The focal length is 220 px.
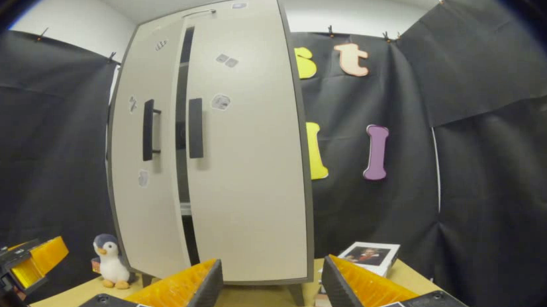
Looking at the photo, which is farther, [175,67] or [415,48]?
[415,48]

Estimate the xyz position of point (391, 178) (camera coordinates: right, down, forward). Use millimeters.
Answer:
(582, 121, 923)

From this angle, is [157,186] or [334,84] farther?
[334,84]

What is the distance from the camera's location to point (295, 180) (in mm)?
470

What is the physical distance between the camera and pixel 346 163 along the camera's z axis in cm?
94.9

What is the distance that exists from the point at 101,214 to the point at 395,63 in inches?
72.38

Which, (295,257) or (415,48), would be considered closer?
(295,257)

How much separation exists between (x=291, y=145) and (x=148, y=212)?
1.281ft

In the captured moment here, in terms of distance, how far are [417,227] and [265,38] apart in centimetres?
113.9

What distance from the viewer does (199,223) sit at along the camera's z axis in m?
0.448

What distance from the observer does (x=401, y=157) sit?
0.924 metres

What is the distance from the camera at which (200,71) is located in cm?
48.1

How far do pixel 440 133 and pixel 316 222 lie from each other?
825 millimetres

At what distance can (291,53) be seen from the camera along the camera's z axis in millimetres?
495

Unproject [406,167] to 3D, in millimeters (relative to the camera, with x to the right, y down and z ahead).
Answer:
(667, 55, 911)

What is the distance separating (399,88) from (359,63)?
0.274 metres

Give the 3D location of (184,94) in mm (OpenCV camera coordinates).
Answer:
(-215, -172, 474)

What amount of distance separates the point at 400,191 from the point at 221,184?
88.3 cm

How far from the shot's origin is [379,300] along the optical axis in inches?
2.82

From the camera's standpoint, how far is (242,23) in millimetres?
508

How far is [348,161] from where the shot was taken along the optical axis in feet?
3.115
